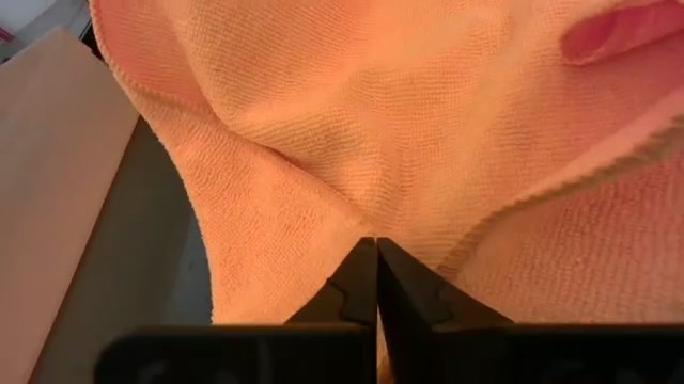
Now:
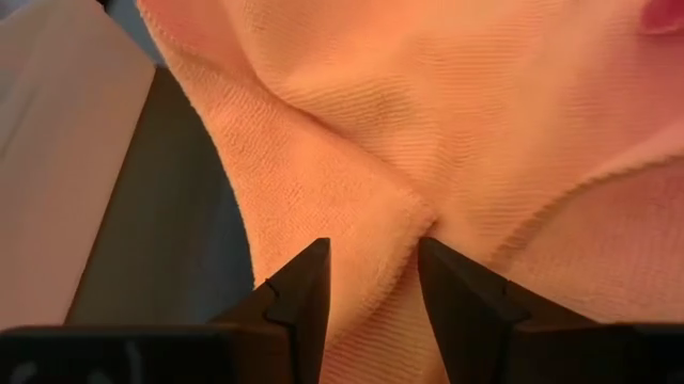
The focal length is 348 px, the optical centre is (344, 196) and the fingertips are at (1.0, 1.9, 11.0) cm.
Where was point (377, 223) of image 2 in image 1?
[327, 251]
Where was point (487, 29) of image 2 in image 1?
[429, 59]
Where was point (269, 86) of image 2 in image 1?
[227, 123]
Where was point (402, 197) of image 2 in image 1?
[349, 225]
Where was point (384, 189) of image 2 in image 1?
[333, 217]
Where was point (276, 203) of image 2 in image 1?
[237, 232]
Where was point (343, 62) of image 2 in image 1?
[296, 98]
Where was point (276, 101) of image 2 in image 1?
[236, 135]
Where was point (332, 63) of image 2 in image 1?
[286, 99]
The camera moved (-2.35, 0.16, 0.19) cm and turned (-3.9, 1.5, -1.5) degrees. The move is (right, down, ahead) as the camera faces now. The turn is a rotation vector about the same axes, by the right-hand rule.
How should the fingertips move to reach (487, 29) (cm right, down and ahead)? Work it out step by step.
Same point in image 1: (429, 59)
Lens distortion: small
With the camera's turn undone = (429, 59) rotated by (3.9, -1.5, 1.5) degrees = (426, 34)
Parallax in x = 426 - 487 = -61 px
Pixels from centre = 426 - 344 = 82 px
Depth = (focal length * move right - pixels from centre * move ahead) / parallax = (348 * (-2.35) - 82 * 0.19) / (-61) = (-817.8 - 15.58) / (-61) = -833.38 / (-61) = 13.7 cm
Right of the camera = (x - centre x) * depth / focal length = (487 - 344) * 13.7 / 348 = 5.6 cm
Down from the camera = (y - centre y) * depth / focal length = (29 - 196) * 13.7 / 348 = -6.6 cm
Offset = (right, down, depth) - fingertips = (5.6, -6.6, 13.7) - (1.0, 1.9, 11.0) = (4.6, -8.5, 2.7) cm
If I closed now, would that point be between the fingertips? no
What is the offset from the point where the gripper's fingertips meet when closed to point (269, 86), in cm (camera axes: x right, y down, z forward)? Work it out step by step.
Same point in image 1: (227, 123)
Lens distortion: small
With the camera's turn undone = (227, 123) rotated by (3.9, -1.5, 1.5) degrees = (217, 94)
Parallax in x = 217 - 269 = -52 px
Pixels from centre = 217 - 344 = -127 px
Depth = (focal length * move right - pixels from centre * move ahead) / parallax = (348 * (-2.35) - (-127) * 0.19) / (-52) = (-817.8 - (-24.13)) / (-52) = -793.67 / (-52) = 15.3 cm
Right of the camera = (x - centre x) * depth / focal length = (269 - 344) * 15.3 / 348 = -3.3 cm
Down from the camera = (y - centre y) * depth / focal length = (86 - 196) * 15.3 / 348 = -4.8 cm
Offset = (right, down, depth) - fingertips = (-3.3, -4.8, 15.3) - (1.0, 1.9, 11.0) = (-4.3, -6.7, 4.3) cm
If I closed now, would that point be between the fingertips? no
